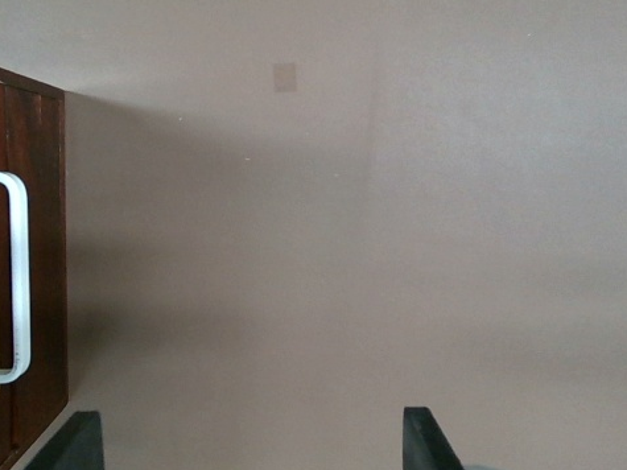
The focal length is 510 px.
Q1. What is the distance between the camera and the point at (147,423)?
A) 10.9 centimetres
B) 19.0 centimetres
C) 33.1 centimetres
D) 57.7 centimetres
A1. D)

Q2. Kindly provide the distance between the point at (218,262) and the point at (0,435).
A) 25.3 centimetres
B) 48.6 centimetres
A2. A)

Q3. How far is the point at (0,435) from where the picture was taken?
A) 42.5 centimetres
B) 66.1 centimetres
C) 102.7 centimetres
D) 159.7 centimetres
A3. A)

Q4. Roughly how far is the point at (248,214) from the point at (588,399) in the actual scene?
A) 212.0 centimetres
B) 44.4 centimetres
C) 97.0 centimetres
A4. B)

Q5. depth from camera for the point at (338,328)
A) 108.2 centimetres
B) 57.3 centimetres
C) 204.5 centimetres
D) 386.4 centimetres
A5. B)

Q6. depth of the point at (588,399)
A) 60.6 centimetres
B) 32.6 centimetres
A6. A)

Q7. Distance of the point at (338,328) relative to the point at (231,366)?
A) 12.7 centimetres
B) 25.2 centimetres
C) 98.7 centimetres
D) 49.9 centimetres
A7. A)

